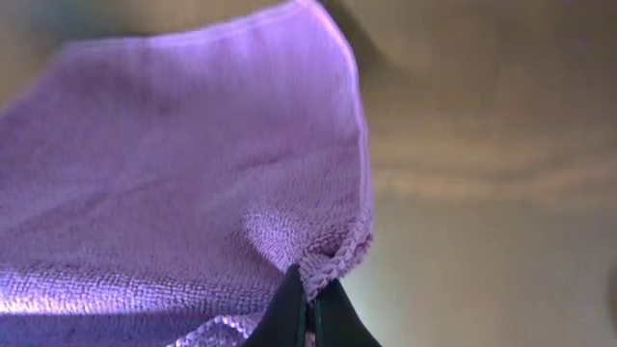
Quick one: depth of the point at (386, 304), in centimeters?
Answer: 24.7
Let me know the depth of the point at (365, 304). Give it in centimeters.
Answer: 24.9
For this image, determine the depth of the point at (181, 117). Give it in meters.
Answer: 0.265
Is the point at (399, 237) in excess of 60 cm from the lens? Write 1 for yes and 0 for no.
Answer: 0
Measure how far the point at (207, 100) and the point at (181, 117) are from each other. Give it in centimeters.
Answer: 2.6
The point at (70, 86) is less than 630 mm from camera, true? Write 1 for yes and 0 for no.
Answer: 1
